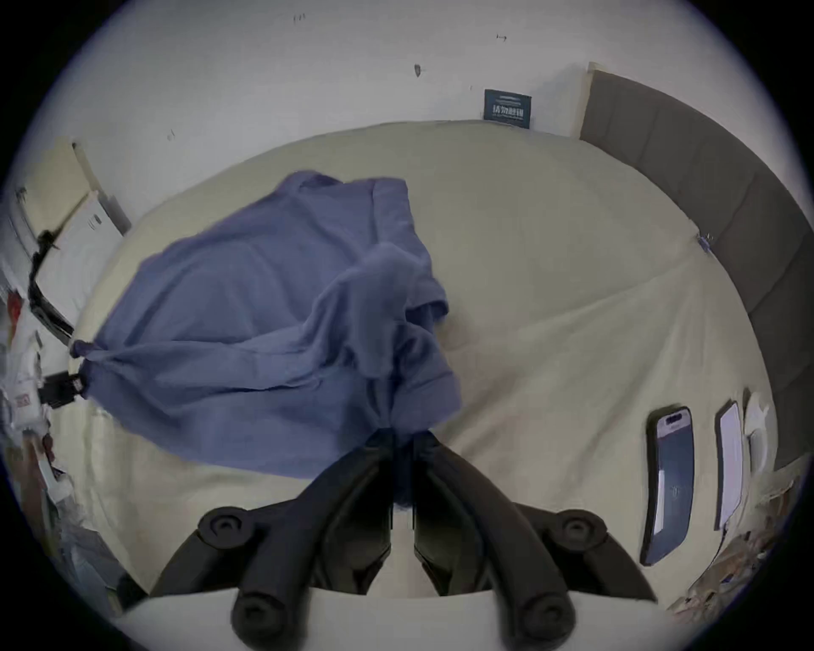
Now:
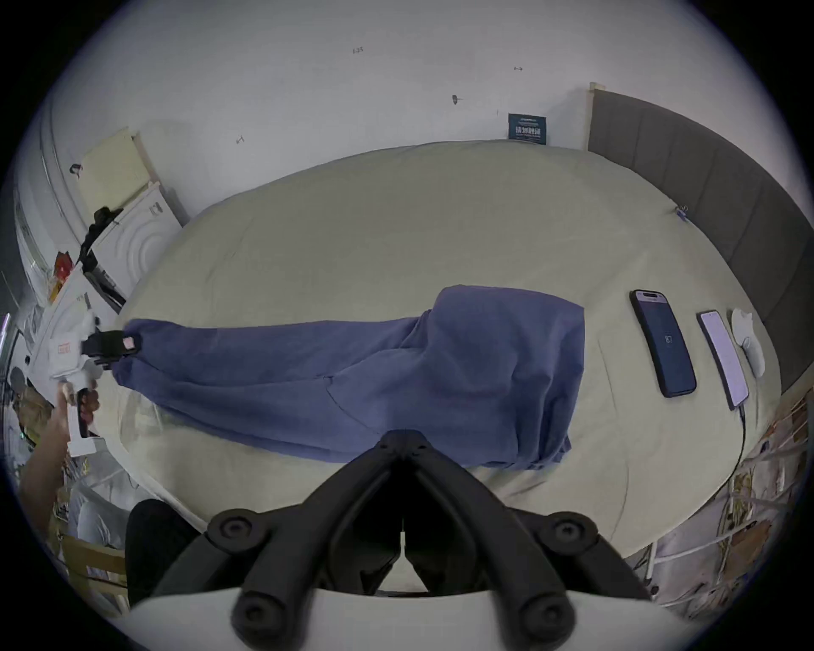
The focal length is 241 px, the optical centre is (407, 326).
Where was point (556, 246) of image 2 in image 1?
[549, 333]
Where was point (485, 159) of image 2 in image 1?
[451, 146]
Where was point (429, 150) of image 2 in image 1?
[381, 134]
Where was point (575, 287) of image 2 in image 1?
[568, 433]
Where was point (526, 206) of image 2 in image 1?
[506, 235]
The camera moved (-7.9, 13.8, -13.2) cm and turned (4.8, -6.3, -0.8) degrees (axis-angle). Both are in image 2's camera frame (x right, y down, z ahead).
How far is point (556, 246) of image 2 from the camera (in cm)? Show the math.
Match in image 1: (549, 333)
Lens distortion: too large to triangulate
Depth ≈ 29.6 cm
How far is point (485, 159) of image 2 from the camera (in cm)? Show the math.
Match in image 1: (451, 146)
Lens distortion: too large to triangulate
Depth ≈ 55.2 cm
